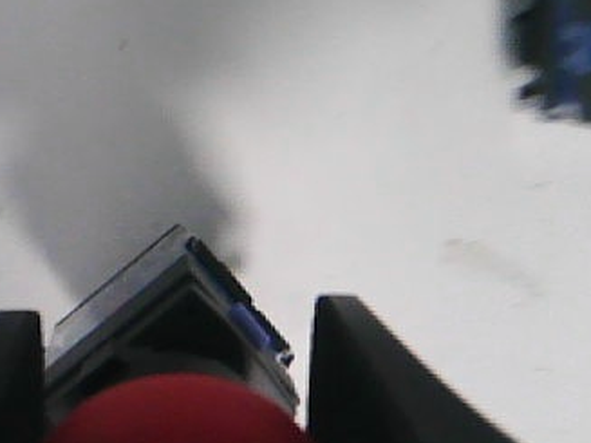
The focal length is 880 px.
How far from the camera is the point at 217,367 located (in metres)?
0.15

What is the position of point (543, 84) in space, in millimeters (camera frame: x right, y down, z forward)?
(49, -28, 181)

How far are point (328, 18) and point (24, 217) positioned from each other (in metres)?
0.08

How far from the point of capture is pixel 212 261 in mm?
182

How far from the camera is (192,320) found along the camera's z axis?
5.87 inches

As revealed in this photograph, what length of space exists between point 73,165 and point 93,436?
100 millimetres

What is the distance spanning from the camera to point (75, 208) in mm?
190

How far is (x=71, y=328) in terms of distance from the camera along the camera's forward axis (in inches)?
6.62

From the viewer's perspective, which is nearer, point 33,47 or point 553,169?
point 33,47

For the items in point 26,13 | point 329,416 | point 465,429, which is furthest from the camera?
point 26,13

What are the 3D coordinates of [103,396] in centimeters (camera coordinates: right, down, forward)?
(-2.2, 2.0, 10.1)

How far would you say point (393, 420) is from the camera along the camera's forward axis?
90 mm

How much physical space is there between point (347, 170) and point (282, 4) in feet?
0.13

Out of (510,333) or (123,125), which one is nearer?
(123,125)

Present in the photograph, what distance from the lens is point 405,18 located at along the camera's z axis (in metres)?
0.19

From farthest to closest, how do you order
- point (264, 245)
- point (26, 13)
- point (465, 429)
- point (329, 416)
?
1. point (264, 245)
2. point (26, 13)
3. point (329, 416)
4. point (465, 429)

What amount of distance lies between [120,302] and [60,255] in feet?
0.13

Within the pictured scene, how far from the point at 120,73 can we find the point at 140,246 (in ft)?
0.13

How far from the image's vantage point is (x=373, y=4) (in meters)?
0.19

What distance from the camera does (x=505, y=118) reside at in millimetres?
201

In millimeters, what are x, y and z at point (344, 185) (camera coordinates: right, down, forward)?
(11, -8, 199)

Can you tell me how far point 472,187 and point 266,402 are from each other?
4.40 inches

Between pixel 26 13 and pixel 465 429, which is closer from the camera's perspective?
pixel 465 429
